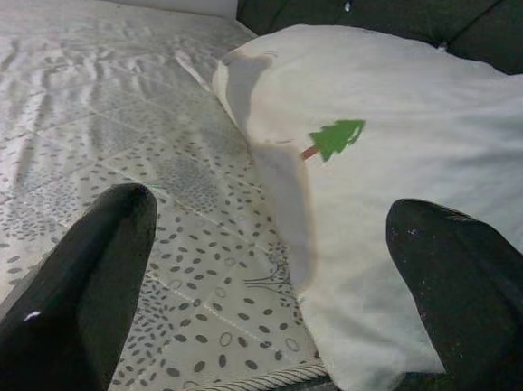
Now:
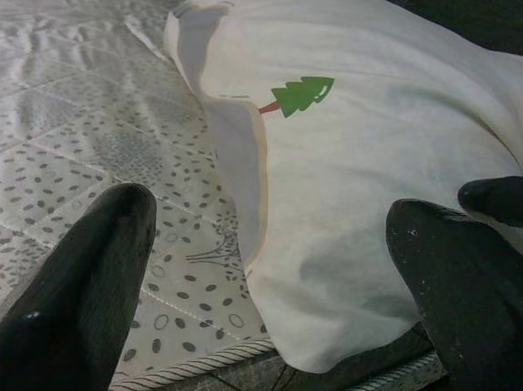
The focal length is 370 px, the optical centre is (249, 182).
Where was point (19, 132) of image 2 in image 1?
[91, 153]
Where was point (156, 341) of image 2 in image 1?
[222, 357]
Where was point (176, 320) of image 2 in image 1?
[239, 338]
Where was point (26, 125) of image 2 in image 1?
[97, 147]
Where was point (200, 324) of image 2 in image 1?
[260, 345]
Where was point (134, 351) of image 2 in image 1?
[203, 364]
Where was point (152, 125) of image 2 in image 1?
[206, 155]
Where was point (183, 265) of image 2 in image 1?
[242, 288]
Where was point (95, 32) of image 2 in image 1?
[150, 65]
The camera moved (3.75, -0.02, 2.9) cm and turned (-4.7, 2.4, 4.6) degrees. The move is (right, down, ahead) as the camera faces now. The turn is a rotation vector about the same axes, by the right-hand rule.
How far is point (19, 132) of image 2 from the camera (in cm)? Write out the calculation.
Same point in image 1: (91, 153)
Lens distortion: small
With the camera's turn undone = (91, 153) rotated by (4.7, -2.4, -4.6) degrees = (68, 135)
Shift in x = 68 - 19 = 49 px
Pixels from centre = 68 - 249 = -181 px
Depth = (focal length × move right - pixels from centre × move ahead) / shift = (370 × 3.75 - (-181) × 2.9) / 49 = (1387.5 - (-524.9)) / 49 = 1912.4 / 49 = 39.0 cm
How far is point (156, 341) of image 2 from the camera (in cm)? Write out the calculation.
Same point in image 1: (222, 357)
Lens distortion: small
With the camera's turn undone = (222, 357) rotated by (4.7, -2.4, -4.6) degrees = (220, 324)
Shift in x = 220 - 156 = 64 px
Pixels from centre = 220 - 249 = -29 px
Depth = (focal length × move right - pixels from centre × move ahead) / shift = (370 × 3.75 - (-29) × 2.9) / 64 = (1387.5 - (-84.1)) / 64 = 1471.6 / 64 = 23.0 cm
